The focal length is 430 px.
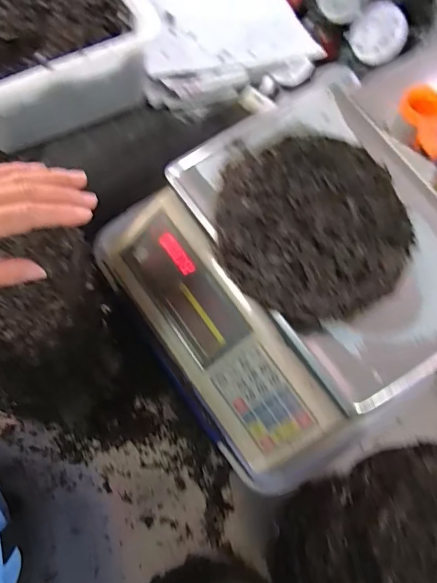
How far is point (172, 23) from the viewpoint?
765 mm

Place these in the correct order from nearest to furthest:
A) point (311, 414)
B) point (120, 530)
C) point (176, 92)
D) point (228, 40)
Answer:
point (311, 414) → point (120, 530) → point (176, 92) → point (228, 40)

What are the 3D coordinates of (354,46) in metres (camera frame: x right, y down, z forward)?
(0.416, -0.749, 1.567)

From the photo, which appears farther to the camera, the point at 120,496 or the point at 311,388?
the point at 120,496

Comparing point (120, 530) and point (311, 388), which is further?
point (120, 530)

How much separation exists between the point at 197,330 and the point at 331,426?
0.592 ft

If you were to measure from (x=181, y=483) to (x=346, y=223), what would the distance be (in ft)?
1.40

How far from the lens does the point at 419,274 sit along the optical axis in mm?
461

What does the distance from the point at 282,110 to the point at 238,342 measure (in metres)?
0.27

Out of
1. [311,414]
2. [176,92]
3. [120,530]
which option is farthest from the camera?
[176,92]

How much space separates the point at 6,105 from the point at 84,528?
22.80 inches

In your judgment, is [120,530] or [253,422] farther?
[120,530]

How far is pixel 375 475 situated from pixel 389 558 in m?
0.07

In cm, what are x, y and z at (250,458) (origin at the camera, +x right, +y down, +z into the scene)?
(3.7, 19.3, 47.0)

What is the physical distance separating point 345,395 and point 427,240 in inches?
7.03

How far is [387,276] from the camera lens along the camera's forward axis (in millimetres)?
439

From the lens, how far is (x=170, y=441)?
0.63 metres

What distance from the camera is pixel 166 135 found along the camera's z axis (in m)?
0.73

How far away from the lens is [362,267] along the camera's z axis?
1.461 feet

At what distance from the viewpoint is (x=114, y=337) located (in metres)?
0.70

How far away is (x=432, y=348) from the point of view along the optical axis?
44.7 centimetres

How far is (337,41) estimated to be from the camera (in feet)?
5.38

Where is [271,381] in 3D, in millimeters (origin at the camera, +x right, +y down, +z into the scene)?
(56, 101, 462)
